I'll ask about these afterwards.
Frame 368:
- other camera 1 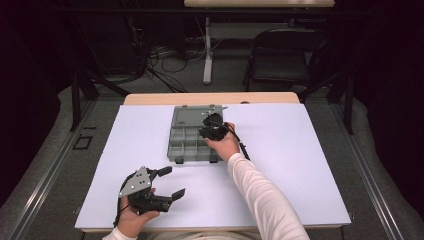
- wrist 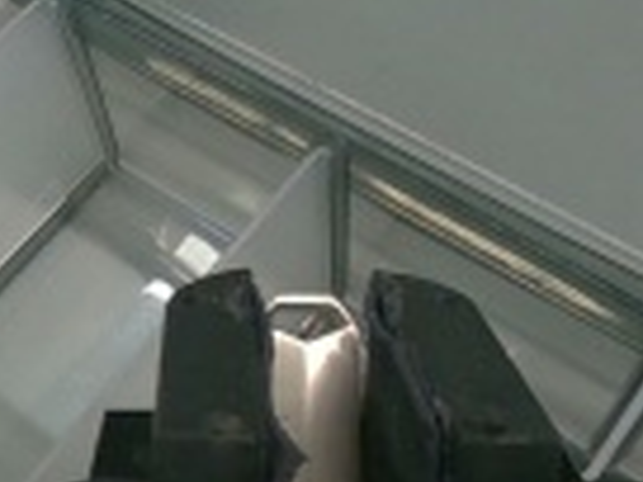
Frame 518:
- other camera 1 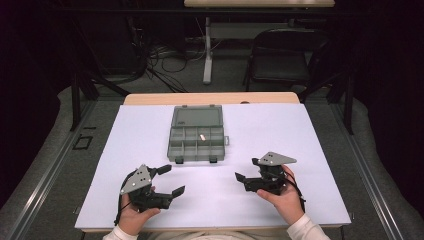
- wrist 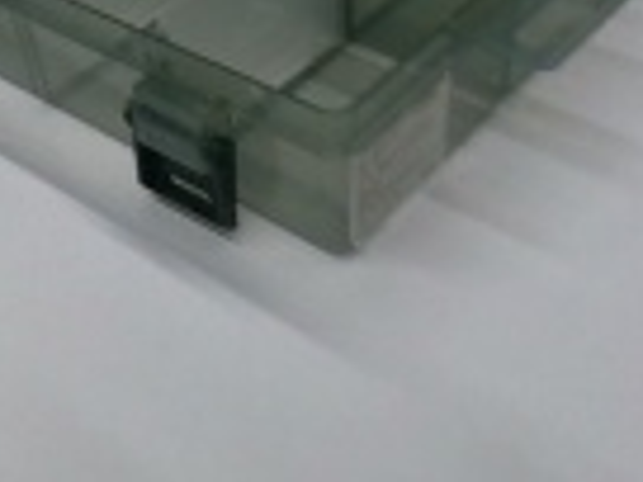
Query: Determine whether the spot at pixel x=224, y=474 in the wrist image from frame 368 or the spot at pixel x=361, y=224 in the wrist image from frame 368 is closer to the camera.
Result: I'd say the spot at pixel x=224, y=474 in the wrist image from frame 368.
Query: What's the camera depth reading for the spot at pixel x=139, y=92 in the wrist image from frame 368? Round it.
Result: The spot at pixel x=139, y=92 in the wrist image from frame 368 sits about 0.16 m away.
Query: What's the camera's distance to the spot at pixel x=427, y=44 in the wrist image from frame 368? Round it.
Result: The spot at pixel x=427, y=44 in the wrist image from frame 368 sits about 0.19 m away.
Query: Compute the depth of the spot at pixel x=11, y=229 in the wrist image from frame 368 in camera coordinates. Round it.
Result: I'd say 0.17 m.
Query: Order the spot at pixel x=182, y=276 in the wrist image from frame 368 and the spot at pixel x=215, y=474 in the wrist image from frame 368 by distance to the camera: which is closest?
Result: The spot at pixel x=215, y=474 in the wrist image from frame 368 is in front.
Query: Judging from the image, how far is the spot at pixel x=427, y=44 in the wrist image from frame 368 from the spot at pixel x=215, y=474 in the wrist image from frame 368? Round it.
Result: I get 0.13 m.
